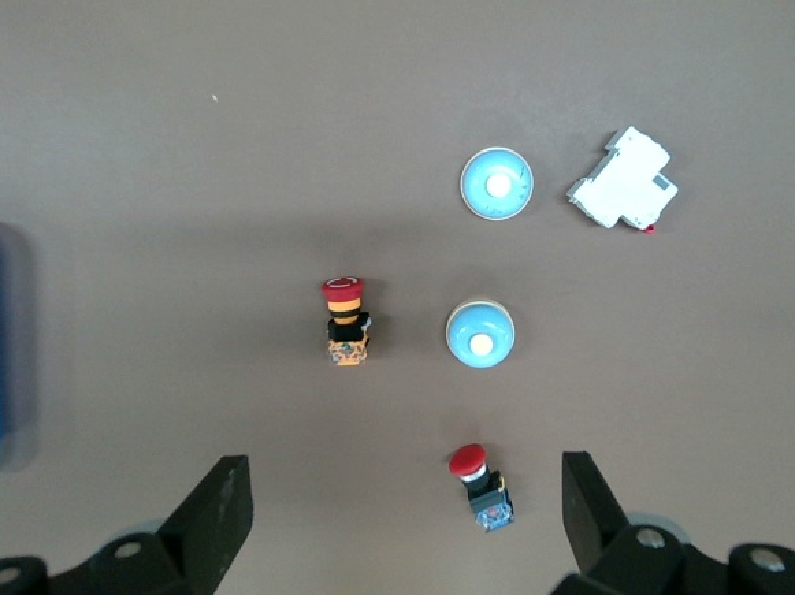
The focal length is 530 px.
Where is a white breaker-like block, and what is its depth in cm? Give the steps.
Position in the image: (627, 189)
Edge pixels: (598, 223), (661, 146)
Size in the image = sqrt((661 - 598)^2 + (223 - 146)^2) = 99 px
True size: about 8.0 cm
Distance = focal length * true size / size in the image = 530 * 8.0 / 99 = 42.8 cm
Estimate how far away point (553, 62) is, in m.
0.46
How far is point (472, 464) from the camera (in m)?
0.50
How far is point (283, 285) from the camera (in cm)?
50.6
